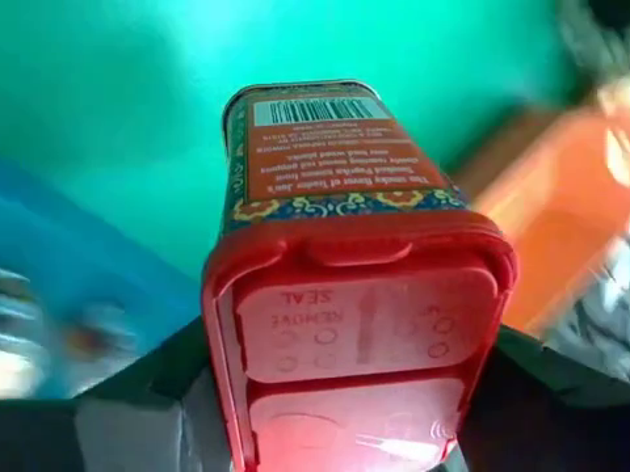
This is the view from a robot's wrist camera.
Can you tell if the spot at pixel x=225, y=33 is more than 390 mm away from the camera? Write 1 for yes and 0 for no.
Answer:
0
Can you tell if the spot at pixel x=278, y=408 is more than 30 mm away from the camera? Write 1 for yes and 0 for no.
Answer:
1
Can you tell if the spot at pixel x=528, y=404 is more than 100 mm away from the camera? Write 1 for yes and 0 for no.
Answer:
0
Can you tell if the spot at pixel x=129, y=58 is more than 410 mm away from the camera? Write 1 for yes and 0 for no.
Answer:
0
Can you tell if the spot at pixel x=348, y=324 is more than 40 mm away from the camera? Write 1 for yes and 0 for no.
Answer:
1
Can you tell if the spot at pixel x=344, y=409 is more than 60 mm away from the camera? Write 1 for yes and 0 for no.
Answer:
1
